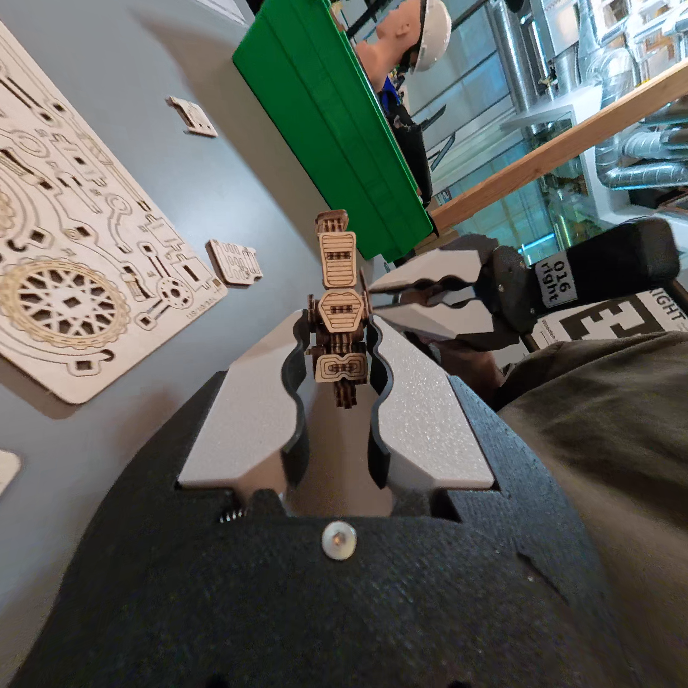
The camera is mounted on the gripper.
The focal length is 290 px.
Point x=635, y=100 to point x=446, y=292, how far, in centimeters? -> 302
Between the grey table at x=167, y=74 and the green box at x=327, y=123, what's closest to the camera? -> grey table
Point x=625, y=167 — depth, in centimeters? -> 296
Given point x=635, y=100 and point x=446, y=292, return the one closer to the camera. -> point x=446, y=292
